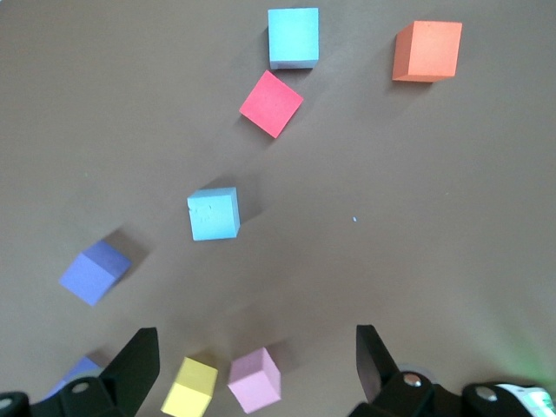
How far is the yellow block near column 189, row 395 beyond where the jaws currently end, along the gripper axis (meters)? 0.331
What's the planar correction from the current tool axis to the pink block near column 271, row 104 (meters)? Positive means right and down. [0.003, -0.161]
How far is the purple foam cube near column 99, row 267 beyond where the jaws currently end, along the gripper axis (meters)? 0.309
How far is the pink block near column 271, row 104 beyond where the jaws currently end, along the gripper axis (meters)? 0.280
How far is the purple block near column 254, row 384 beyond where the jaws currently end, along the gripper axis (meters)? 0.334
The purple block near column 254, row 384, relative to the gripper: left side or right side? left
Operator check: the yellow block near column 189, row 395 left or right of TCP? left
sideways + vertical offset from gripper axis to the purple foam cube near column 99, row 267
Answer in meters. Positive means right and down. [-0.243, 0.057]
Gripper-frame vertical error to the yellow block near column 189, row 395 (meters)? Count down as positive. 0.272
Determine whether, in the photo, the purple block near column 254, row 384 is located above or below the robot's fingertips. below
